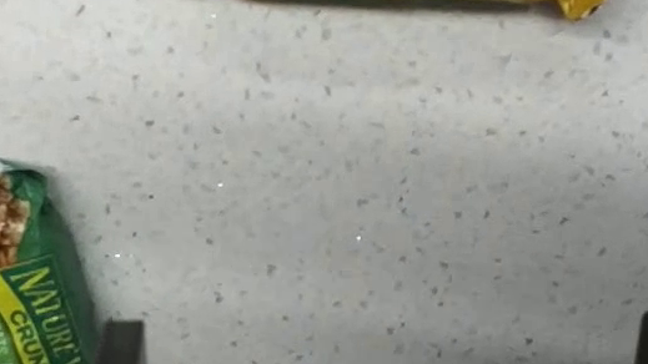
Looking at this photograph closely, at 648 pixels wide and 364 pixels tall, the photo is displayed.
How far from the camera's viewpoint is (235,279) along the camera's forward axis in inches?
11.72

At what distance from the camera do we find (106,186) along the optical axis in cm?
28.7

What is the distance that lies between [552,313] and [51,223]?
0.164 meters

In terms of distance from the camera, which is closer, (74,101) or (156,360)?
(74,101)

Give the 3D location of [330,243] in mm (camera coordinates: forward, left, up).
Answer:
(295, -2, -20)

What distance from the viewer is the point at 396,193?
29.2 centimetres

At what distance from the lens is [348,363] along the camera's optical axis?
30.8 centimetres

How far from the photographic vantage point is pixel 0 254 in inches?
10.47

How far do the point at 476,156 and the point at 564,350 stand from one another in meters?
0.075

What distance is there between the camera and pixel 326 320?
303mm

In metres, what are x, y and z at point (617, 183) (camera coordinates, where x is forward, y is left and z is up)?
(0.294, -0.089, -0.001)

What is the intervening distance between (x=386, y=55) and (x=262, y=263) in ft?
0.251

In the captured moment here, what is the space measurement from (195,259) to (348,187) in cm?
5.5

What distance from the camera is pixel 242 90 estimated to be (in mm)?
280

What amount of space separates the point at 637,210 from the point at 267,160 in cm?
11.6

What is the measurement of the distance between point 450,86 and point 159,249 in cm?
10.5

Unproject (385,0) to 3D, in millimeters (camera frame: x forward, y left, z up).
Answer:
(275, -17, 53)

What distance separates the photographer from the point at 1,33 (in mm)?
272

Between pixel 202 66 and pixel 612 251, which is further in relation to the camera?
pixel 612 251

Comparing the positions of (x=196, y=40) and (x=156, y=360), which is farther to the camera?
(x=156, y=360)

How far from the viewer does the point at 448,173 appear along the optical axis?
291 millimetres
